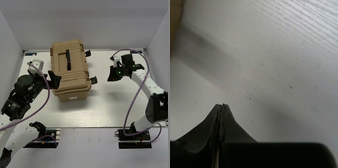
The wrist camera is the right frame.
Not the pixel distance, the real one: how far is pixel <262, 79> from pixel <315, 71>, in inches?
2.8

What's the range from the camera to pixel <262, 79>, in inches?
10.8

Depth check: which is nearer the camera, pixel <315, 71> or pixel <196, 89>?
pixel <315, 71>

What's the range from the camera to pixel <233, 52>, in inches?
10.9

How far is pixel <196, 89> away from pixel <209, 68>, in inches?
1.8

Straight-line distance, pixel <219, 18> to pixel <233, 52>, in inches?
2.1

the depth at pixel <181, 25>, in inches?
11.4

